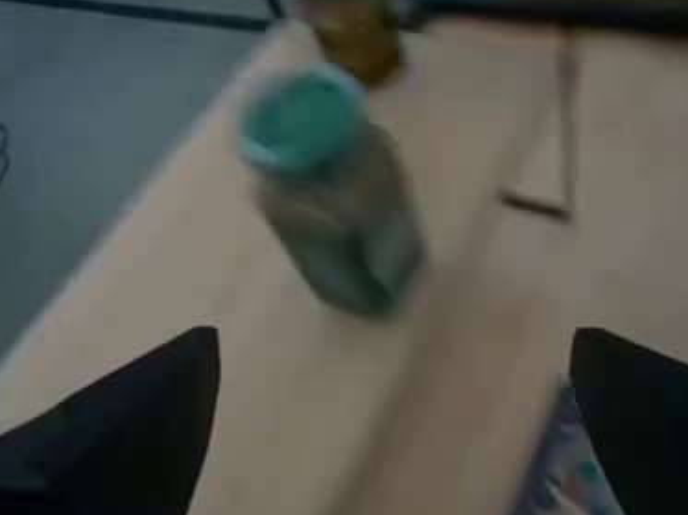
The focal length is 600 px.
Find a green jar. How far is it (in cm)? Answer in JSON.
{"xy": [329, 191], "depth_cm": 19.1}
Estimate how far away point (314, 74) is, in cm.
19.2
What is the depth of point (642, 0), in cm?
51.6
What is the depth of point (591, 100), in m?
0.489
